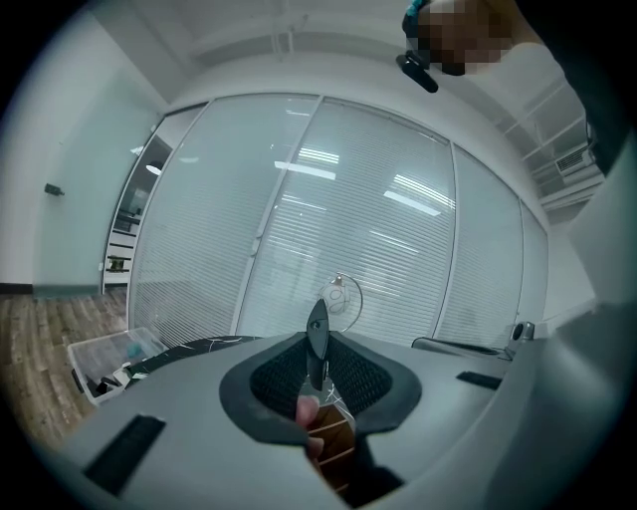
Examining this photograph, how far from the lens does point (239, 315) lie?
725 millimetres

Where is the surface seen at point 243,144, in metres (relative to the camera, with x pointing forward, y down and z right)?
(0.837, -0.765, -0.517)

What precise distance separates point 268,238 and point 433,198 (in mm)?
1035

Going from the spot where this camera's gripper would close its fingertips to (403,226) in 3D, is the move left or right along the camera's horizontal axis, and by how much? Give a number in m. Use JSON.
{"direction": "right", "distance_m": 0.472}

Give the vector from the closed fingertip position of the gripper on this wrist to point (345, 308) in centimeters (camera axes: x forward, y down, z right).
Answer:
(44.2, 14.9, 9.7)

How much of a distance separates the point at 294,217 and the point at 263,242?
21.1cm

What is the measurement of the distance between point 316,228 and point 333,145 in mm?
564

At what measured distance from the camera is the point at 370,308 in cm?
73.8

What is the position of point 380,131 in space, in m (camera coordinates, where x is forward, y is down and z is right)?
(0.836, -0.869, 0.438)

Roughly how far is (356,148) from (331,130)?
22.1 centimetres

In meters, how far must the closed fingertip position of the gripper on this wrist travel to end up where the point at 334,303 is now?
0.439

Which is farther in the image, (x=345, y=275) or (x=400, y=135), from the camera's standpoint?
(x=400, y=135)

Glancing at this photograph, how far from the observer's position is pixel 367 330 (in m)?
0.727

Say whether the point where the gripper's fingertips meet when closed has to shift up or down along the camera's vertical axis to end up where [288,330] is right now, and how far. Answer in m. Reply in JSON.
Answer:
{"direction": "down", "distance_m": 0.337}

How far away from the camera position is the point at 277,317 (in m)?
0.734

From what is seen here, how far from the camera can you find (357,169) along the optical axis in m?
0.805

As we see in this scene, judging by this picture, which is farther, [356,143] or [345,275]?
[356,143]

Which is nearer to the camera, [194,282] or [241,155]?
[194,282]

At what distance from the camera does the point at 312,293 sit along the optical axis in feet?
2.446

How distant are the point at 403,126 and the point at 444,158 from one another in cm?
39.9

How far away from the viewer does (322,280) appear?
75.1cm

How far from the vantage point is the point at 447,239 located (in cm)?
76.3

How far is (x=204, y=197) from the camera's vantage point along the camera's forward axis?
802 millimetres

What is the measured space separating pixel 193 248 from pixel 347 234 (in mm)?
925

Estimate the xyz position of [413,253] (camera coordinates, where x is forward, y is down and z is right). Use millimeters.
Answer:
(760, -11, 533)
